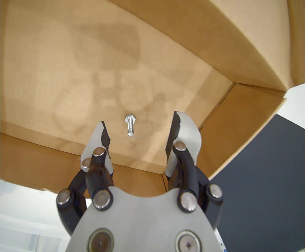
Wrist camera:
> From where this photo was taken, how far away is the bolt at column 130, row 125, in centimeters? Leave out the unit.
15.2
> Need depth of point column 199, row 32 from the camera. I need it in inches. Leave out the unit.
3.5
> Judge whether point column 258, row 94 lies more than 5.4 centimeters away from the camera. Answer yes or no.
yes
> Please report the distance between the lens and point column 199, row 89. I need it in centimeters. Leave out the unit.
15.3
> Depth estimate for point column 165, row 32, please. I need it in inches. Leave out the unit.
4.5
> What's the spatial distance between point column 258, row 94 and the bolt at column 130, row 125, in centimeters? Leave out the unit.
15.6
